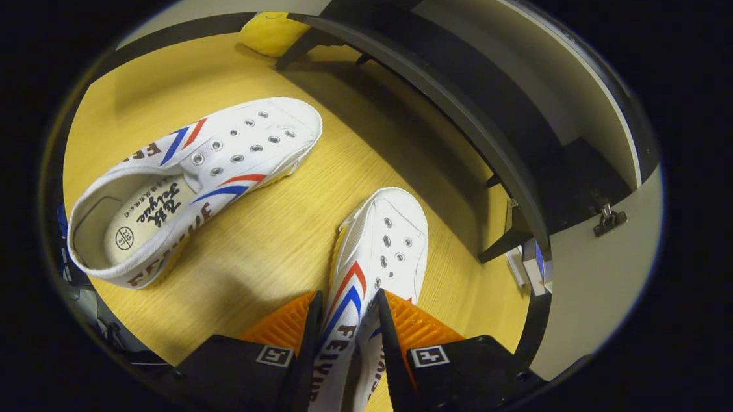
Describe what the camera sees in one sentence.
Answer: A fisheye view of a gripper with orange fingers around one of two white Feiyue sneakers with red and blue stripes, on a yellow wood-look surface with a dark stand or shelf behind.
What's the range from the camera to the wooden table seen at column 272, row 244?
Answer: I'd say 12.4 cm.
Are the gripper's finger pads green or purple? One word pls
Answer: Orange
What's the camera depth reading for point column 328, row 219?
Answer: Looks like 16.0 cm.
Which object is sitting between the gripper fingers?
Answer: the right-hand white sneaker
